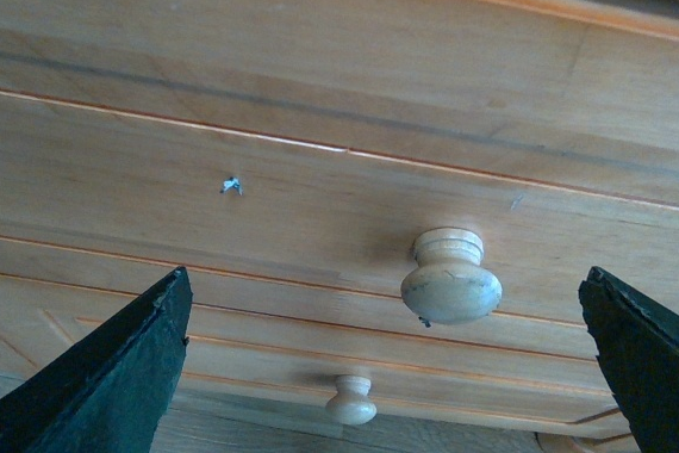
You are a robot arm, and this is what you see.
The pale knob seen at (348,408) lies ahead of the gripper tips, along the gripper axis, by 2.6 inches.
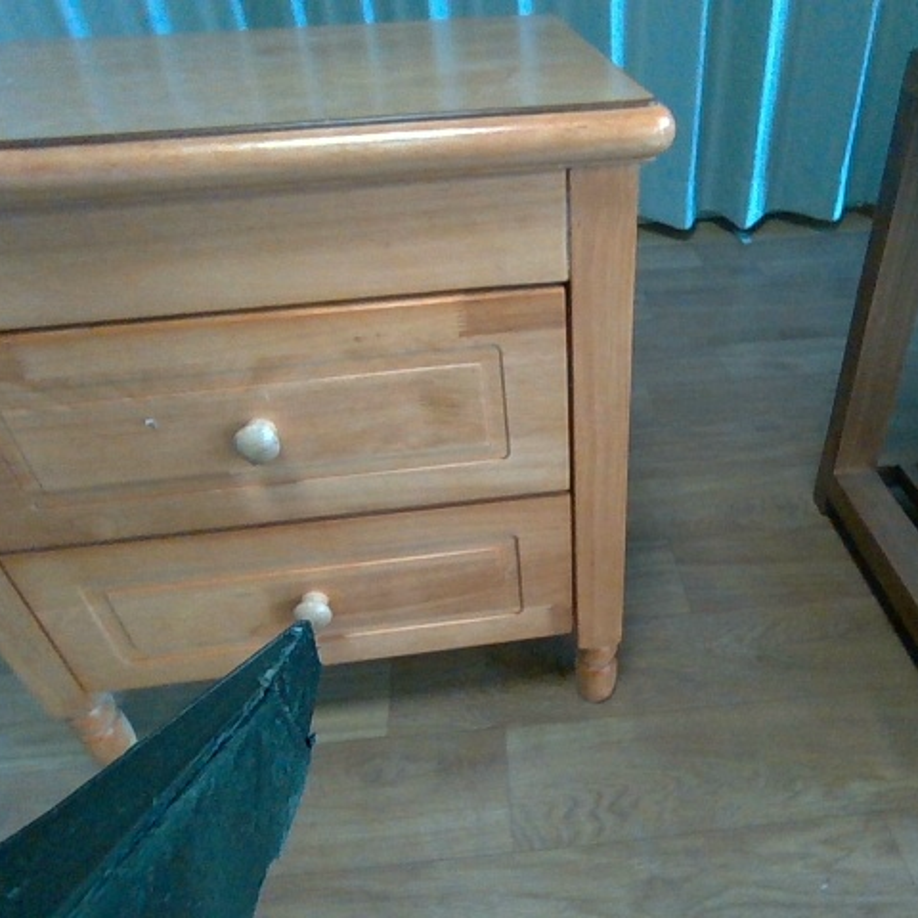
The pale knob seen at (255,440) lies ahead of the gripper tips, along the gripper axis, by 12.1 inches.
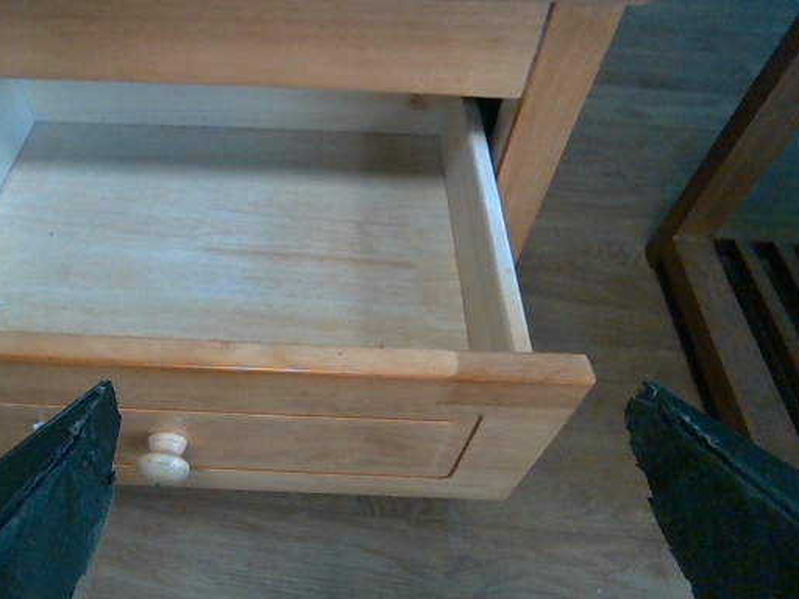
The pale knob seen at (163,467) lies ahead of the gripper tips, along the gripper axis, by 4.7 inches.
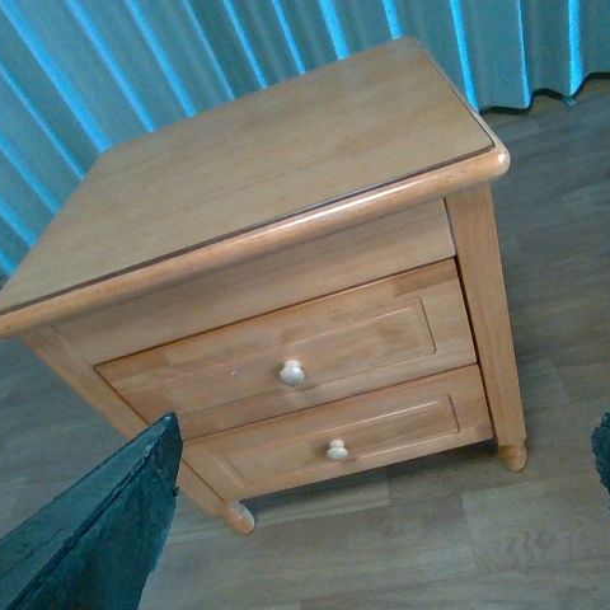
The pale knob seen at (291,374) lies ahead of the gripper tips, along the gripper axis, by 13.0 inches.
